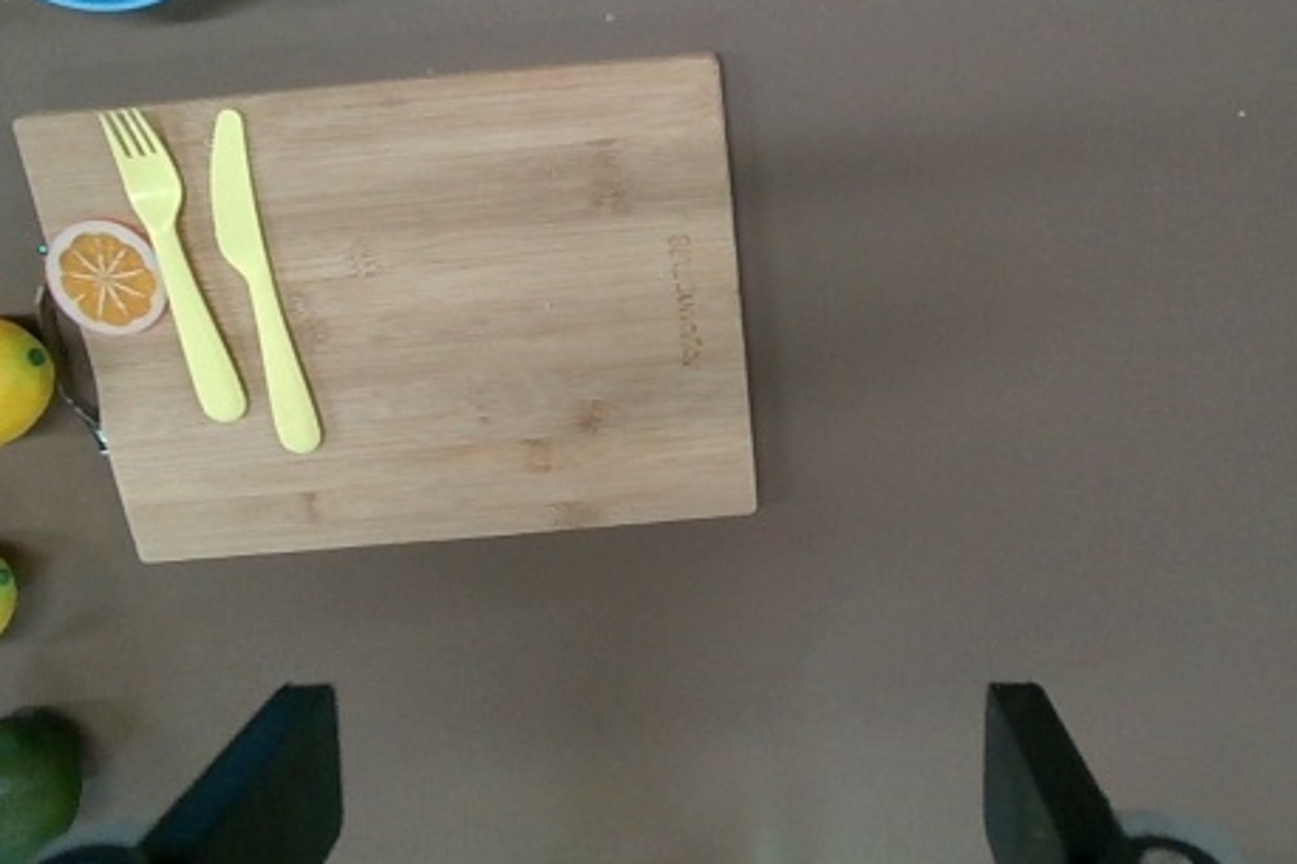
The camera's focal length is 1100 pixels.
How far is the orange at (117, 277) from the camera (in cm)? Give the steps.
Actual span ~ 5.5 cm
Opposite edges: (46, 277), (160, 277)
Span in the image = 160 - 46 = 114 px
Distance from the camera = focal length * actual span / span in the image = 1100 * 5.5 / 114 = 53.1 cm
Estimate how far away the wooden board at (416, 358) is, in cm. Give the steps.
Actual span ~ 23.6 cm
Opposite edges: (394, 84), (432, 538)
Span in the image = sqrt((432 - 394)**2 + (538 - 84)**2) = 456 px
Distance from the camera = focal length * actual span / span in the image = 1100 * 23.6 / 456 = 56.9 cm
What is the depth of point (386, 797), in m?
0.64
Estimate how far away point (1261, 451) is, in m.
0.59
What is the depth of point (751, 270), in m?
0.55
